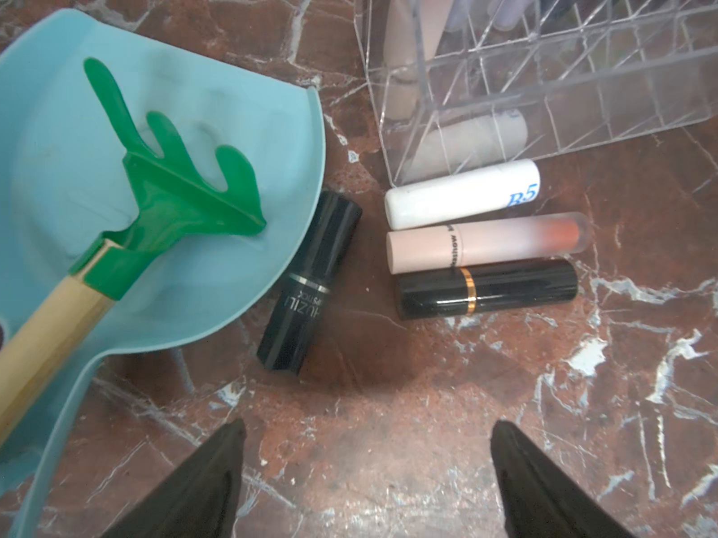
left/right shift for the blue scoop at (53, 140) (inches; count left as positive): 5.8
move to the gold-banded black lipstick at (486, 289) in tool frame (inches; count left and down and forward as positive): -2.1, -0.8, 2.0
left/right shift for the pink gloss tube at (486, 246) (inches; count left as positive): -2.1
